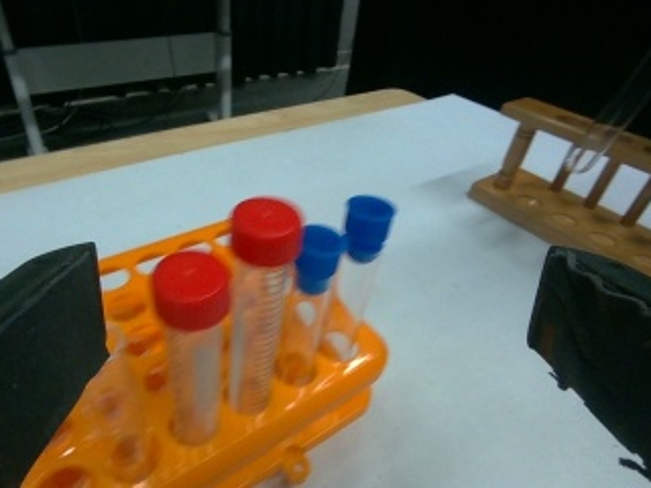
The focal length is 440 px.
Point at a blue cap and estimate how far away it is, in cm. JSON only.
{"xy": [369, 208], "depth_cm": 14.7}
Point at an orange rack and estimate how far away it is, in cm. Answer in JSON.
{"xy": [261, 442], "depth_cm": 16.1}
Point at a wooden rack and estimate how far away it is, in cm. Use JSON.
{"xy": [564, 216], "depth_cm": 35.0}
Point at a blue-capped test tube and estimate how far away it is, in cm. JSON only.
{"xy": [306, 310], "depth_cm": 15.1}
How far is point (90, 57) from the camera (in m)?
1.54
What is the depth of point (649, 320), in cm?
6.3
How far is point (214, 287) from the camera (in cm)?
11.0
